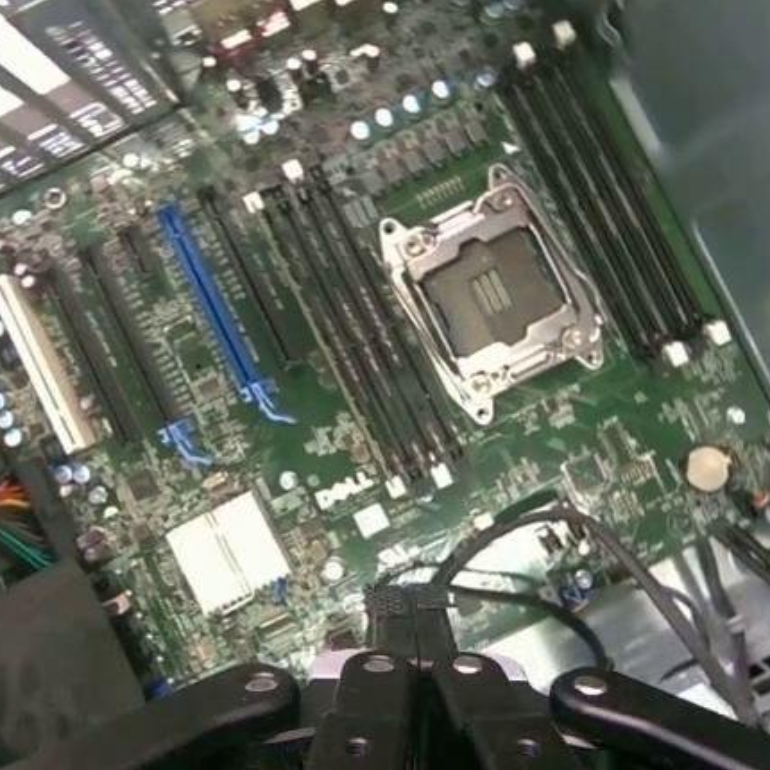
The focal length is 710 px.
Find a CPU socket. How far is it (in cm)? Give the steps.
Pixel: (495, 296)
Edges: (453, 210), (536, 374)
Size in the image = √((536 - 453)² + (374 - 210)²) = 184 px
Actual size ≈ 8.3 cm
Distance from the camera = focal length · actual size / size in the image = 710 · 8.3 / 184 = 32.0 cm
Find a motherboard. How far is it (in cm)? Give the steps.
Pixel: (376, 305)
Edges: (50, 475), (654, 179)
Size in the image = √((654 - 50)² + (475 - 179)²) = 673 px
Actual size ≈ 30.7 cm
Distance from the camera = focal length · actual size / size in the image = 710 · 30.7 / 673 = 32.4 cm
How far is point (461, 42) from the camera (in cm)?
32.6
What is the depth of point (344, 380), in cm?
32.1
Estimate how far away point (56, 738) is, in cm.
23.7
